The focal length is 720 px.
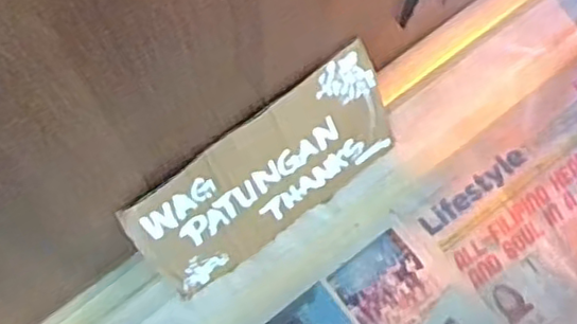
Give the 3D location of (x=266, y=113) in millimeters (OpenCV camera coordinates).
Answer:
(-16, -34, 515)

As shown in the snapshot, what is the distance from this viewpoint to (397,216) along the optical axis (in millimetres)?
594

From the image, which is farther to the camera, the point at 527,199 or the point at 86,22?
the point at 527,199

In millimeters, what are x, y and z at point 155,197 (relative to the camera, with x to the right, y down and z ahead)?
(-91, 24, 488)

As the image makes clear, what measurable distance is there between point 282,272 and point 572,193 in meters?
0.25

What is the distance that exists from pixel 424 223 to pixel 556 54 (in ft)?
0.65

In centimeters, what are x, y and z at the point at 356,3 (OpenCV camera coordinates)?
(4.6, -10.6, 48.8)

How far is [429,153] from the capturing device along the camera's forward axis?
60.8 cm

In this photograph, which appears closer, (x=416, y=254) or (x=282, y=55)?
(x=282, y=55)

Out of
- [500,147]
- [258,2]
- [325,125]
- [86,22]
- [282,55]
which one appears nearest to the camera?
[86,22]

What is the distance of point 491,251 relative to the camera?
586 millimetres

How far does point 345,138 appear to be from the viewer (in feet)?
1.88

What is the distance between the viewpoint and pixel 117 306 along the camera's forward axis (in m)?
0.54

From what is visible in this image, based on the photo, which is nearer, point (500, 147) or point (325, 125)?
point (325, 125)

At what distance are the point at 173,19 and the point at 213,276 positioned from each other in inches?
10.87

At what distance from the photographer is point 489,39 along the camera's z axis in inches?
26.23

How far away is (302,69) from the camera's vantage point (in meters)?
0.51

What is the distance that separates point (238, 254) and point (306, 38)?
18.7 centimetres

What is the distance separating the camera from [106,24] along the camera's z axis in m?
0.30

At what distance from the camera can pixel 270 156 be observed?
1.762ft

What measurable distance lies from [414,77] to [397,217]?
12.8cm

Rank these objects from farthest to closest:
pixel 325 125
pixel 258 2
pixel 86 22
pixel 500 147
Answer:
pixel 500 147 > pixel 325 125 > pixel 258 2 > pixel 86 22

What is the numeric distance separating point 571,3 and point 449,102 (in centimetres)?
15.4
